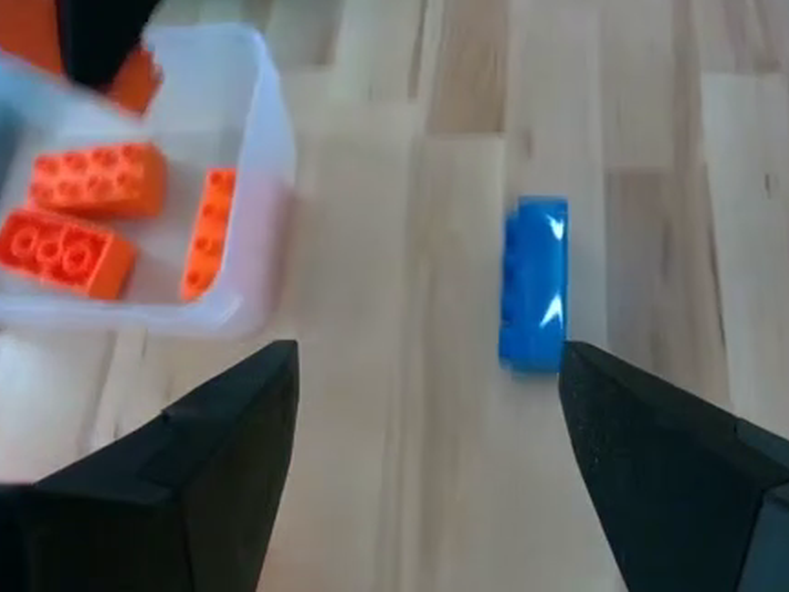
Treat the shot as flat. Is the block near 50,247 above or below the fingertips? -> In the shot, the block near 50,247 is above the fingertips.
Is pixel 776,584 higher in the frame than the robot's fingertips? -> No.
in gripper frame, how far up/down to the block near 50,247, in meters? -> Move the gripper 0.032 meters down.
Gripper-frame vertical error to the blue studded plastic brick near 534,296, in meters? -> Go 0.030 meters down.
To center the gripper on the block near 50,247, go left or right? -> Hmm, left.
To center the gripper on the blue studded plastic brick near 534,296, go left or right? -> Hmm, right.
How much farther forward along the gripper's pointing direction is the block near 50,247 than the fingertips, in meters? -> Approx. 0.174 meters.
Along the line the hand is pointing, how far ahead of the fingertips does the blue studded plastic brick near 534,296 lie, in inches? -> 4.2 inches from the fingertips.
